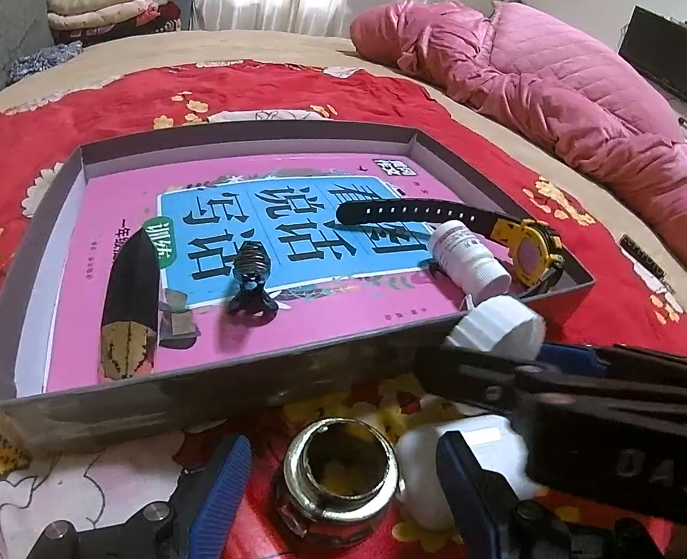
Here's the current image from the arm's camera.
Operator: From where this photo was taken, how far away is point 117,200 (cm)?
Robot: 20.9cm
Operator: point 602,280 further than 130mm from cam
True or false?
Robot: true
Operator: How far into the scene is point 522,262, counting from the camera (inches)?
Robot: 8.3in
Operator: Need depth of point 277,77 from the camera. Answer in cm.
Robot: 50.8cm
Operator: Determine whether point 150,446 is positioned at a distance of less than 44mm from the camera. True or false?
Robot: false
